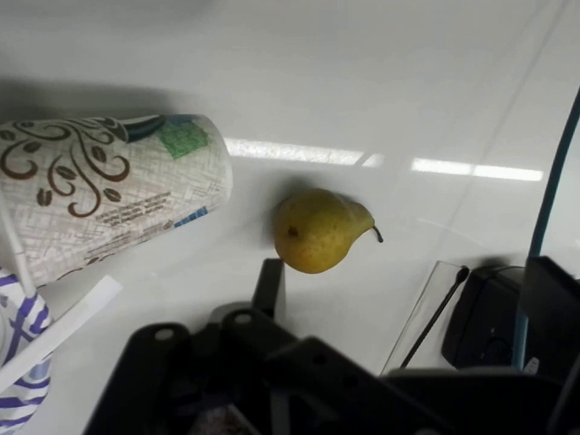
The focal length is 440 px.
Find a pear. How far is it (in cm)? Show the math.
Pixel: (322, 221)
Edge pixels: (302, 191), (338, 262)
Apparent span = √((338 − 302)² + (262 − 191)²) = 80 px
Physical span ≈ 6.2 cm
Distance from the camera = focal length × physical span / apparent span = 440 × 6.2 / 80 = 34.1 cm
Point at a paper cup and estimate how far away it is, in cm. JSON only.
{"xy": [97, 182], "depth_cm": 21.0}
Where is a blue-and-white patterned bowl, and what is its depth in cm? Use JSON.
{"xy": [11, 408], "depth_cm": 27.1}
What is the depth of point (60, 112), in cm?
25.3
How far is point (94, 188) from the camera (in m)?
0.209
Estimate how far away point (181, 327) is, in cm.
11.1
